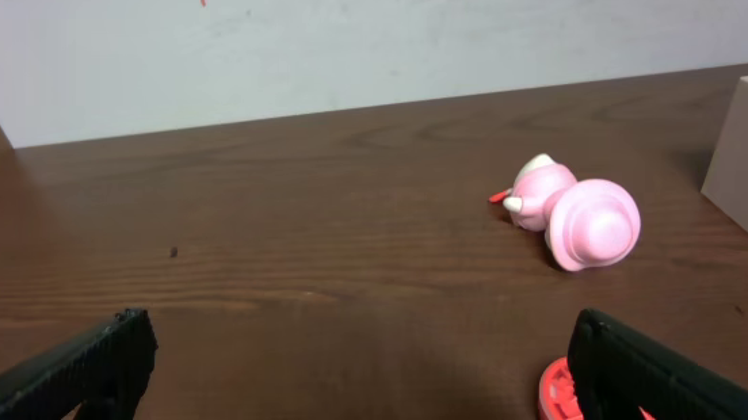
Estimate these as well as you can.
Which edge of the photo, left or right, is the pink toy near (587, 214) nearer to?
Right.

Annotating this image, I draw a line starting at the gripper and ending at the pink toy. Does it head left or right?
Right.

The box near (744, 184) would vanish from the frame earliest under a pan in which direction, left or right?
Left.

